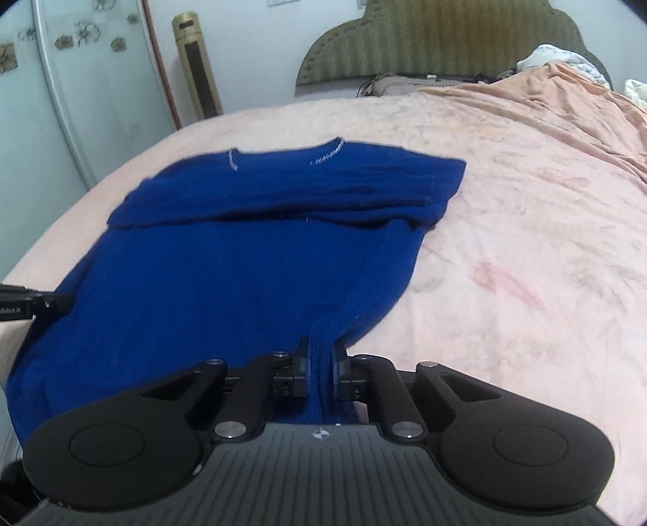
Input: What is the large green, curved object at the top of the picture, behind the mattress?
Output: A padded headboard
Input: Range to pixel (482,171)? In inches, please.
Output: 12.3 inches.
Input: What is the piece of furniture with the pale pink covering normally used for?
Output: It is normally used for sleeping or resting.
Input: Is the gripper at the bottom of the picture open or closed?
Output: Partly closed, with fabric between its jaws
